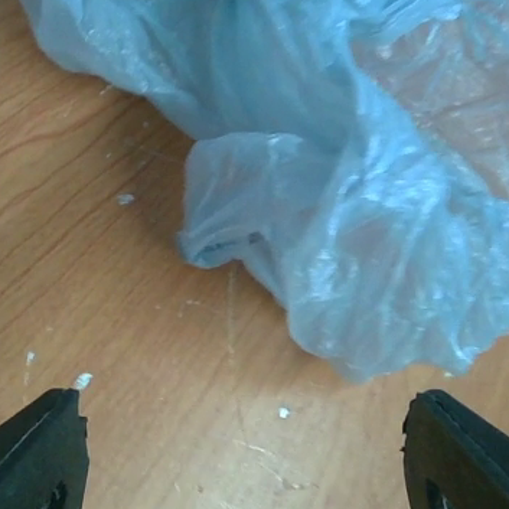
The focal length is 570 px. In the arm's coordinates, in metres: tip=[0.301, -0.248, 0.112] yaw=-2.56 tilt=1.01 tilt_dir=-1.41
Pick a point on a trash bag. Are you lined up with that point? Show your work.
Trash bag: at (359, 120)
Going straight down, the gripper lands at: (68, 457)
Offset right in the image: about 0.043 m
Offset up in the image: about 0.085 m
Image right, in the arm's axes = (cos(yaw), sin(yaw)) = (cos(-2.56), sin(-2.56)) = (-0.836, -0.549)
Image up, in the arm's axes = (-sin(yaw), cos(yaw)) = (0.549, -0.836)
Move = offset right * image right + offset up * image up = 0.043 * (-0.836, -0.549) + 0.085 * (0.549, -0.836) = (0.011, -0.095) m
New position = tip + move = (0.301, -0.248) + (0.011, -0.095) = (0.312, -0.343) m
Length of the move = sqrt(0.011^2 + (-0.095)^2) = 0.096 m
Lined up (within 0.02 m)? 0.096 >= 0.02, so no
